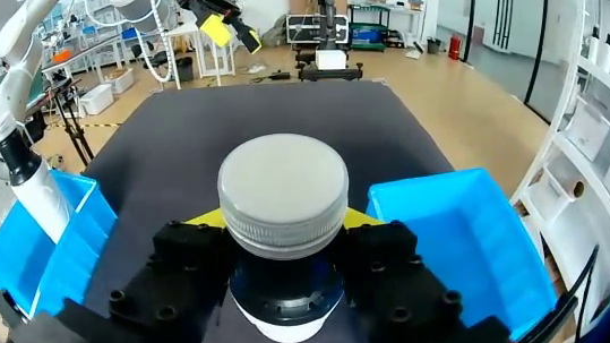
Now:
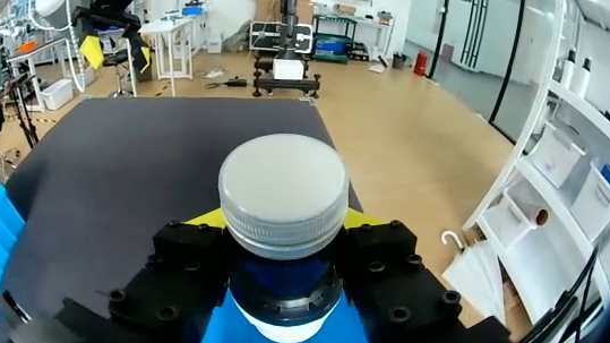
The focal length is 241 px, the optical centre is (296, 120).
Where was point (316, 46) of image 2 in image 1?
[352, 36]
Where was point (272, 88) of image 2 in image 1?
[317, 79]
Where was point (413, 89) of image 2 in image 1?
[450, 74]
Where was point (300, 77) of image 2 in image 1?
[343, 66]
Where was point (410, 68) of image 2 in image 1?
[444, 52]
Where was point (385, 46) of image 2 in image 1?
[419, 32]
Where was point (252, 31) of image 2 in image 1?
[289, 24]
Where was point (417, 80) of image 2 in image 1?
[452, 65]
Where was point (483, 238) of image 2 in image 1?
[526, 214]
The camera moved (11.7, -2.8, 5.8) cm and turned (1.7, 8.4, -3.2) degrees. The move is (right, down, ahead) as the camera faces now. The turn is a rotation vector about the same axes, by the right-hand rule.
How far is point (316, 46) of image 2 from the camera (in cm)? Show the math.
In image 1: (352, 36)
Lens distortion: small
Corrected for the turn = (352, 36) rotated by (-1.7, -8.4, 3.2) degrees = (320, 48)
Shift in x = 320 - 316 = 4 px, too small to triangulate
Estimated depth ~ 375.2 cm
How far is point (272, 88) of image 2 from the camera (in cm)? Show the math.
In image 1: (317, 79)
Lens distortion: small
Corrected for the turn = (317, 79) rotated by (-1.7, -8.4, 3.2) degrees = (284, 87)
Shift in x = 284 - 272 = 12 px
Pixels from centre = 284 - 296 = -12 px
Depth = (focal length * move right - pixels from centre * move ahead) / shift = (241 * 11.7 - (-12) * 5.8) / 12 = (2819.7 - (-69.6)) / 12 = 2889.3 / 12 = 240.8 cm
